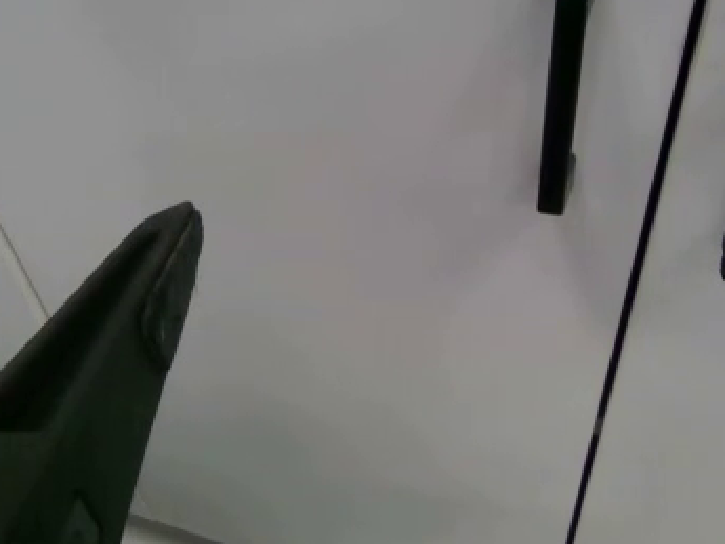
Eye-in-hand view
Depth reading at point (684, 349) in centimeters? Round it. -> The z-distance from the camera to point (684, 349) is 28 centimeters.
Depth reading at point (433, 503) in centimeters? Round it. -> The z-distance from the camera to point (433, 503) is 45 centimeters.
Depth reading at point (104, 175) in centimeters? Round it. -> The z-distance from the camera to point (104, 175) is 36 centimeters.
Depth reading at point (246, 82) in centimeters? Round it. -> The z-distance from the camera to point (246, 82) is 28 centimeters.
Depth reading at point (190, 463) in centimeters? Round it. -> The z-distance from the camera to point (190, 463) is 57 centimeters.
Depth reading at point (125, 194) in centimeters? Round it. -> The z-distance from the camera to point (125, 194) is 36 centimeters.
